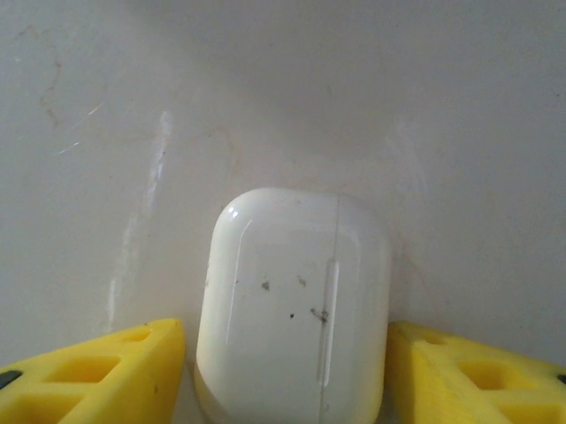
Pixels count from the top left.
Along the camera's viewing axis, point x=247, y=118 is 104 millimetres out.
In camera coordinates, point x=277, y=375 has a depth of 75 millimetres.
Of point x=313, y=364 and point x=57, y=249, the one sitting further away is point x=57, y=249.
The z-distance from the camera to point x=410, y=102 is 102 millimetres.
